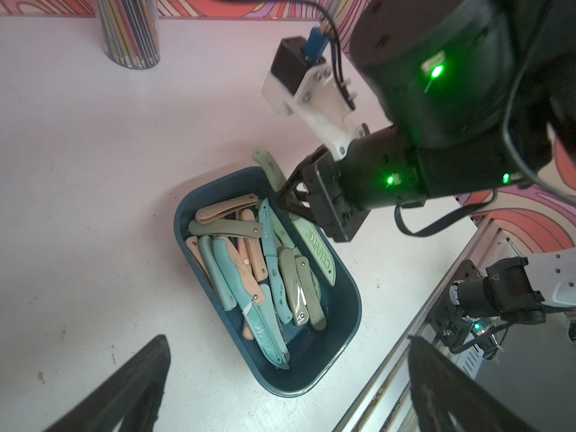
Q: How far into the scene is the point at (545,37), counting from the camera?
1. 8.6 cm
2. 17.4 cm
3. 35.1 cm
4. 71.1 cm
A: 1
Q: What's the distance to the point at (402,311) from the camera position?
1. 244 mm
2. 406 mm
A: 2
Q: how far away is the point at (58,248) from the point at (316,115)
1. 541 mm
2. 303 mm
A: 2
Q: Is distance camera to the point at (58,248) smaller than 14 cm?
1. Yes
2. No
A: 2
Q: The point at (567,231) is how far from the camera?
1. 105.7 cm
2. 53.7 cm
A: 2
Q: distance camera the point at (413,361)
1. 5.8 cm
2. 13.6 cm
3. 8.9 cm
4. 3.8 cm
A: 3
